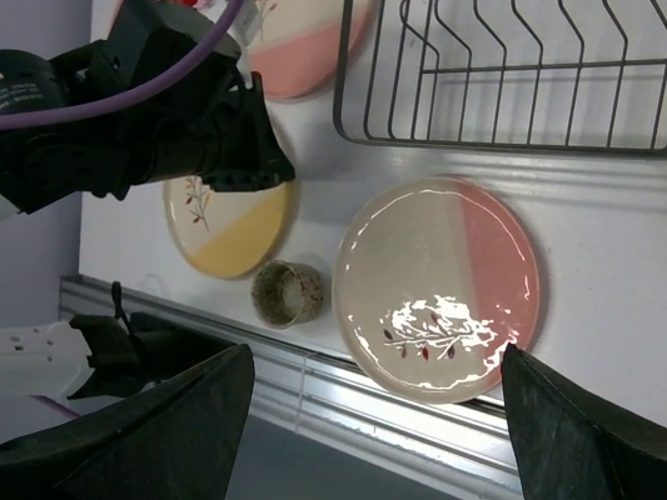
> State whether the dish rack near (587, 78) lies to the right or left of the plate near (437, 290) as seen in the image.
right
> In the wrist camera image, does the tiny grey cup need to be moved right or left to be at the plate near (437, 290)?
right
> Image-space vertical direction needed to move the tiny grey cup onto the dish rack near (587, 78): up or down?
up
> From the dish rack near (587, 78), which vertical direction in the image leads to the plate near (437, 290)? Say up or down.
down
